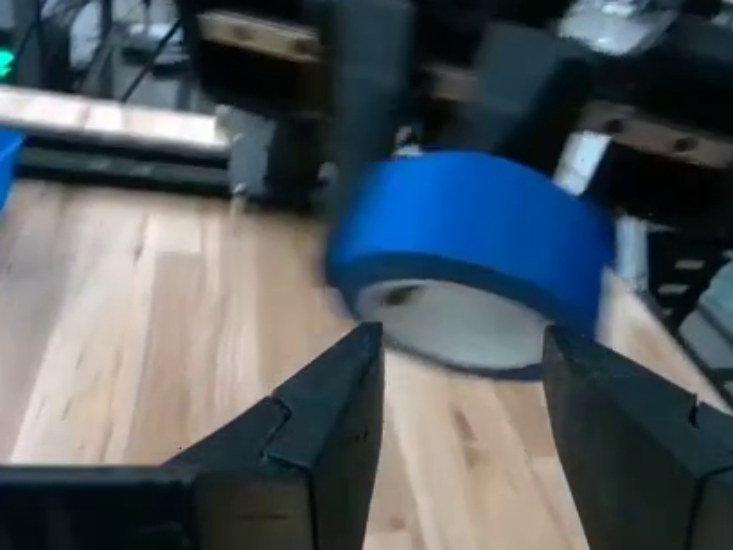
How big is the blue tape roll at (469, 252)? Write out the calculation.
Actual size: about 5.8 cm
Edge pixels: (344, 218), (598, 303)
Size in the image = sqrt((598 - 344)^2 + (303 - 218)^2) = 268 px
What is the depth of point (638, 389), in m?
0.078
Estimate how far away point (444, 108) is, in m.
0.187
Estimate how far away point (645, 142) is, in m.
0.179
